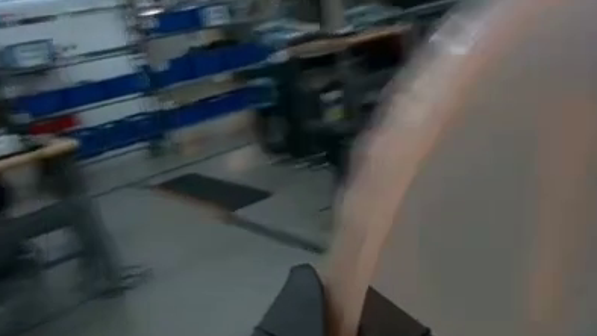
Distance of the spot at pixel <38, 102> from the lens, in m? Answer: Roughly 3.403 metres.
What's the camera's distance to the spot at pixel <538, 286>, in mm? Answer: About 127 millimetres from the camera.
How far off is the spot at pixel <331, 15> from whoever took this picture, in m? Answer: The depth is 4.731 metres.
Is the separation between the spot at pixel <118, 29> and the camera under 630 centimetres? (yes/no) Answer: yes
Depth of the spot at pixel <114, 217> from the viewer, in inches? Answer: About 152.6 inches.
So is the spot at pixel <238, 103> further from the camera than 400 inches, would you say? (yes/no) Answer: no
